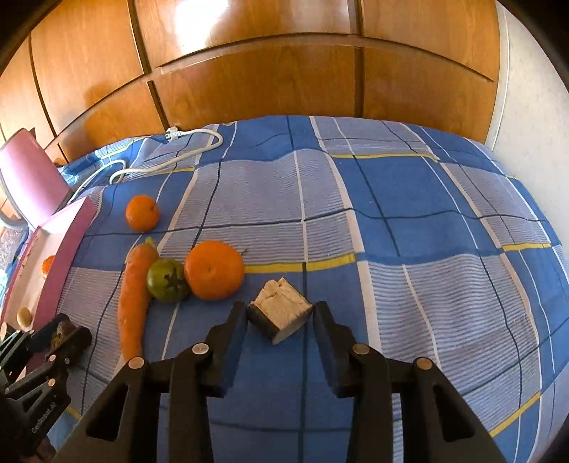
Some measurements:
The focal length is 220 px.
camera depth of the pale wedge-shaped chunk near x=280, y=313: 0.107 m
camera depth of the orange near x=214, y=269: 0.130 m
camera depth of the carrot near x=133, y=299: 0.129 m
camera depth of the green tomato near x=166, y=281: 0.129 m
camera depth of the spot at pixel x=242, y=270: 0.139 m
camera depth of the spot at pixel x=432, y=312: 0.114 m
